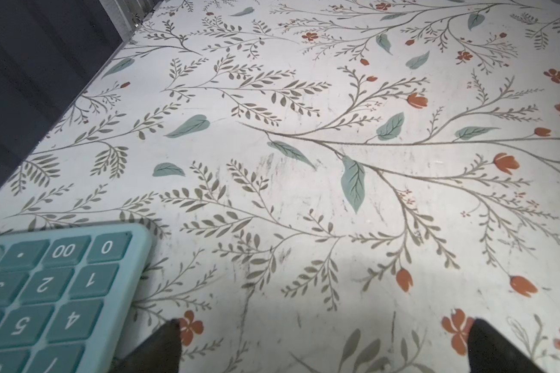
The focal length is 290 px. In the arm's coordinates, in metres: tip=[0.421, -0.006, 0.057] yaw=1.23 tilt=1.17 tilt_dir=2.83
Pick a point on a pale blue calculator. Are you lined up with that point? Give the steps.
Pale blue calculator: at (21, 302)
Where the gripper would land, going straight down: (326, 363)
Error right in the picture: about -0.136 m
Error up in the picture: about 0.022 m
Picture right, in the arm's axes = (cos(yaw), sin(yaw)) = (cos(1.23), sin(1.23)) = (0.334, 0.942)
Picture up, in the arm's axes = (-sin(yaw), cos(yaw)) = (-0.942, 0.334)
Move = error right * picture right + error up * picture up = -0.136 * (0.334, 0.942) + 0.022 * (-0.942, 0.334) = (-0.066, -0.121) m
New position = tip + move = (0.421, -0.006) + (-0.066, -0.121) = (0.355, -0.127) m
Distance to move = sqrt((-0.066)^2 + (-0.121)^2) = 0.138 m
Lined up (within 0.02 m)? 0.138 >= 0.02, so no
